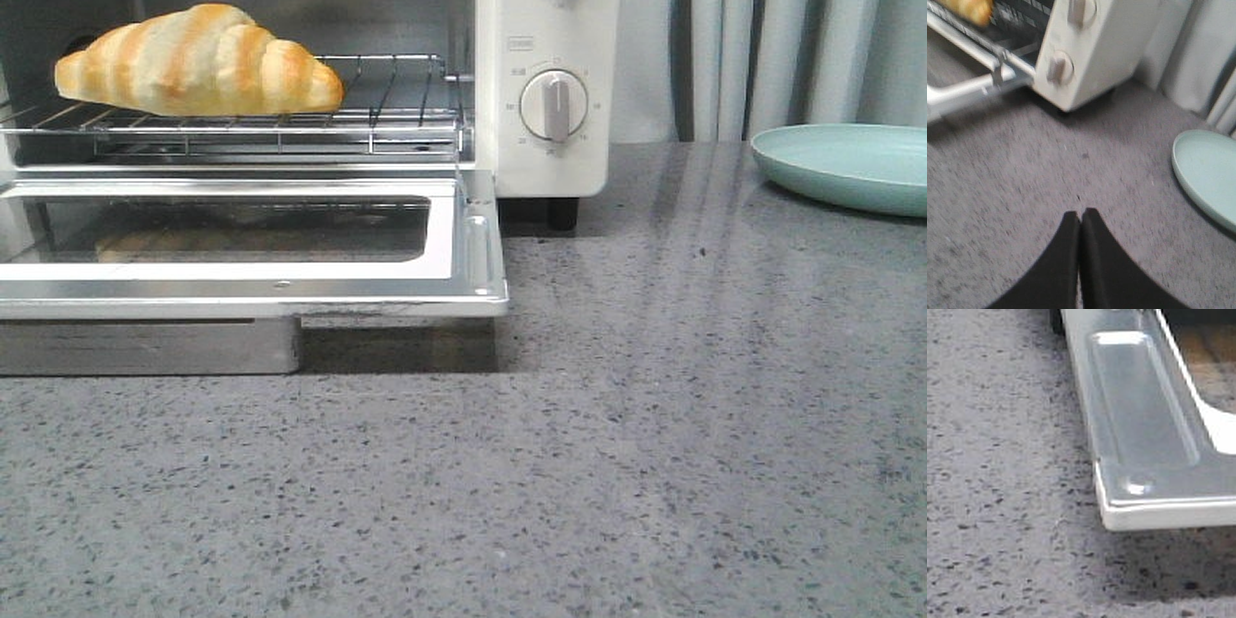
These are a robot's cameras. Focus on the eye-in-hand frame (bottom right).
Query: From where the camera stands, is the spot at pixel (1007, 397) or the spot at pixel (947, 537) closer? Answer in a sentence.
Result: It's the spot at pixel (947, 537).
Query: How far is the spot at pixel (939, 585) from where the picture was taken? I need it in centimetres. Answer in a sentence.
Result: I'd say 20.1 centimetres.
Query: So how far away from us is the spot at pixel (1067, 309) in this picture? I need it in centimetres. Tell me briefly.
Result: Roughly 25.4 centimetres.
Query: Which of the spot at pixel (996, 574) and the spot at pixel (1126, 492) is the camera farther from? Answer in a sentence.
Result: The spot at pixel (996, 574) is deeper.
